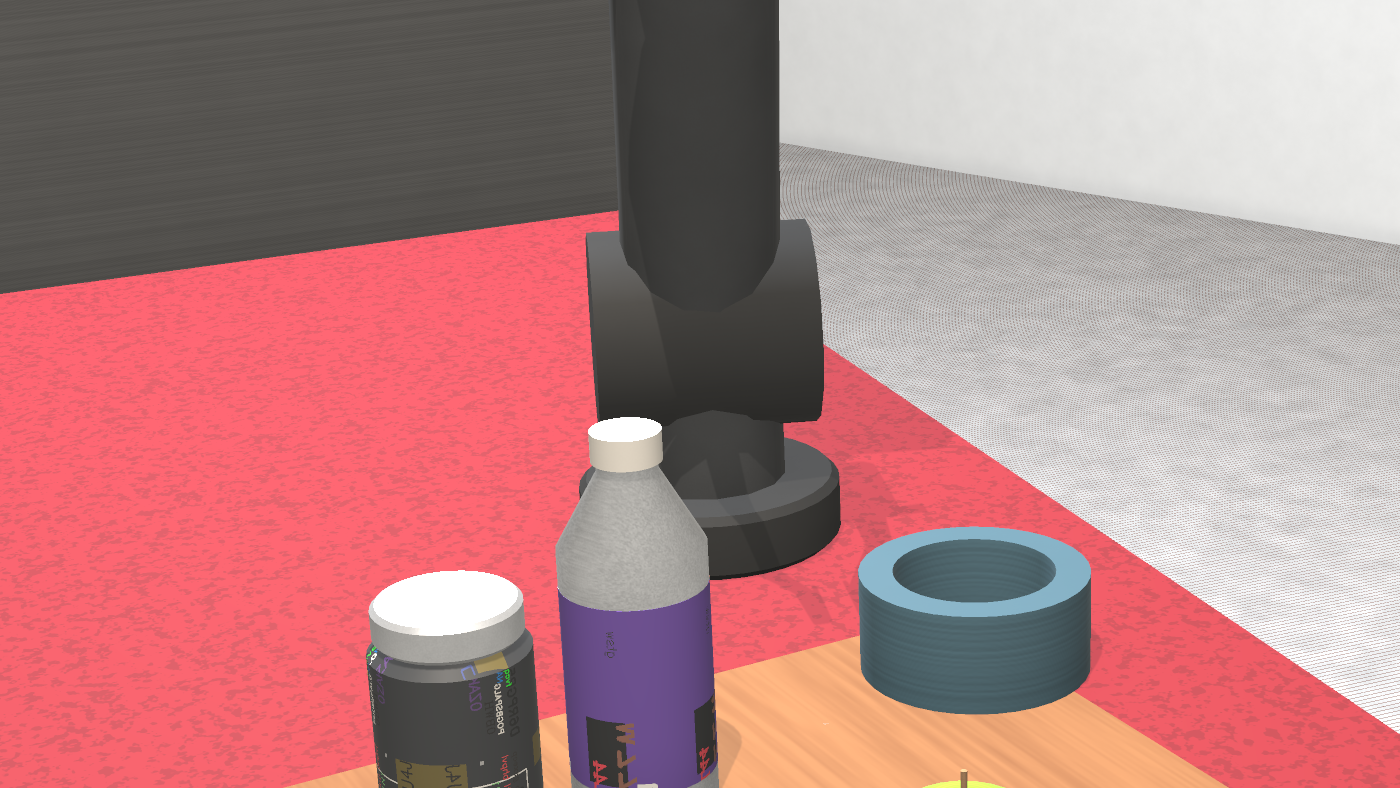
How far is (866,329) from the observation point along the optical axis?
4230 mm

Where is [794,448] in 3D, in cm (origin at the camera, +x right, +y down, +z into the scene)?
(5.2, 3.0, 135.2)

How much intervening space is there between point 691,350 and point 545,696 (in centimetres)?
20.1

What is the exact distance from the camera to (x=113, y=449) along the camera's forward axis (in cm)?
150.7

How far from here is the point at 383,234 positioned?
194.7 cm

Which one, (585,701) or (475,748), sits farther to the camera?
(585,701)

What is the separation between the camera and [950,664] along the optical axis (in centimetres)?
110.4

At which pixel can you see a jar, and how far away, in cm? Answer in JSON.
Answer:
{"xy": [453, 684], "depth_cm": 90.5}

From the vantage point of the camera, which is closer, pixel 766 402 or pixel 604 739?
pixel 604 739

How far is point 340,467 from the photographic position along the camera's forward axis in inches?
57.41

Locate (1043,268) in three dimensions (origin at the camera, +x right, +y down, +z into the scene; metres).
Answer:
(0.635, -0.232, 4.539)

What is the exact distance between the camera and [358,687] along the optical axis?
1167 mm

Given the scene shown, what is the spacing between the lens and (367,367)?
1.641 m

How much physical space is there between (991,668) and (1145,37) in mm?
3913

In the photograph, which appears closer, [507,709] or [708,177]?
[507,709]

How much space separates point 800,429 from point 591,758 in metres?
0.494

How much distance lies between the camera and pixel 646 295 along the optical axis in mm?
1245

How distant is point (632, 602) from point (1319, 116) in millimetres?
3876
